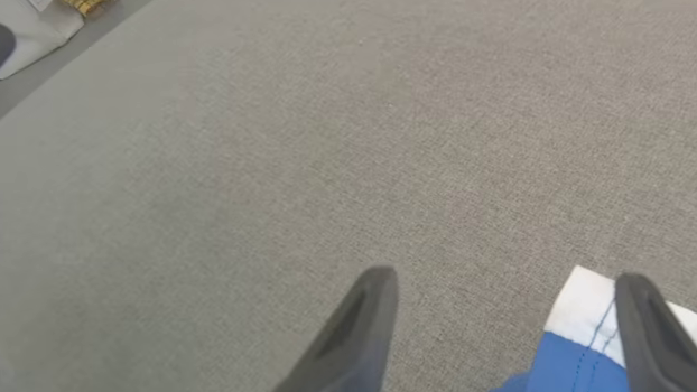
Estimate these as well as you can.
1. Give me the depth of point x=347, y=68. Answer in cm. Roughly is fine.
38
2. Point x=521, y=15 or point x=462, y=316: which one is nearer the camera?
point x=462, y=316
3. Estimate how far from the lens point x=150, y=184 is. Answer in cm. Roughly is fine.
38
